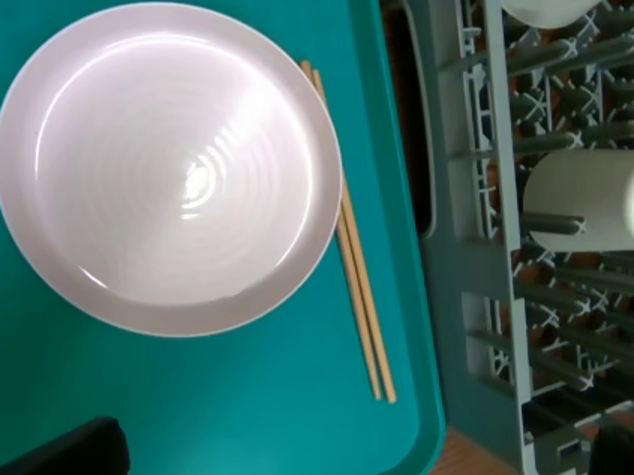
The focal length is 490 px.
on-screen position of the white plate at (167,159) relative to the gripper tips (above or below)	above
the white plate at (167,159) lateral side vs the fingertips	left
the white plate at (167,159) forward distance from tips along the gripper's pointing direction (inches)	8
